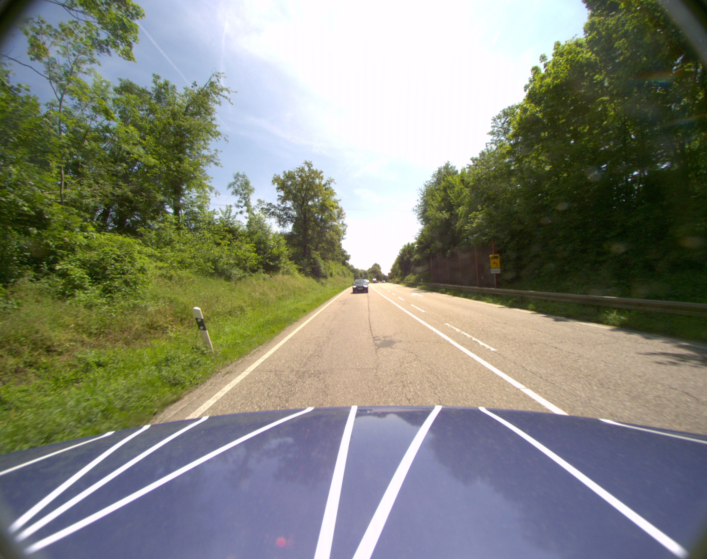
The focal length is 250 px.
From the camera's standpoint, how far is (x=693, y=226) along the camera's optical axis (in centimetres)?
868

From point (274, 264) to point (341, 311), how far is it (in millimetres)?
10533

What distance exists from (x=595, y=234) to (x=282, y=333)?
15.9 metres

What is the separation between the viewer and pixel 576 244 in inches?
495

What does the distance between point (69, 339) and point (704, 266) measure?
1840 centimetres

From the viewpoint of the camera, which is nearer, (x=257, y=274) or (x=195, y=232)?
(x=195, y=232)

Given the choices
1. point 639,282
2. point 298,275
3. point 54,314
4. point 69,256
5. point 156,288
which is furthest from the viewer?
point 298,275

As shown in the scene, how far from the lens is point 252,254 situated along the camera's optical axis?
19.3 metres

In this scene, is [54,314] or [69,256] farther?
[69,256]

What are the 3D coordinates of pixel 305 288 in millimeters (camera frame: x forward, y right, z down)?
(24453, -4825, 576)

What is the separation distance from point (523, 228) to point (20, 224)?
2190 cm

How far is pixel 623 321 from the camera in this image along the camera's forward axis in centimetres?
725

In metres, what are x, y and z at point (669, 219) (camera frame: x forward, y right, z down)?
(10.04, 12.72, -2.55)

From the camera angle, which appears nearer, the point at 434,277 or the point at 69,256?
the point at 69,256

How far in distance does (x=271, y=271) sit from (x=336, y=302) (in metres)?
6.95

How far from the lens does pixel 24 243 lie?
6.17m

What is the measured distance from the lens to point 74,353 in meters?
4.90

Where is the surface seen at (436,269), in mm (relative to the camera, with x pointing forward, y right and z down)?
(34886, 11389, -1814)

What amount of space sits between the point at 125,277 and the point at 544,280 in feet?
64.0

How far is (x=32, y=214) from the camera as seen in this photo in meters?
5.21

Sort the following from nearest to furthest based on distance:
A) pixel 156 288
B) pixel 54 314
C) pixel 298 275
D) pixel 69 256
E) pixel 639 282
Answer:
pixel 54 314 → pixel 69 256 → pixel 156 288 → pixel 639 282 → pixel 298 275

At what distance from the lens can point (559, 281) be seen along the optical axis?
13960 millimetres

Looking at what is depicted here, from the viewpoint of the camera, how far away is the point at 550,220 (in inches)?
575
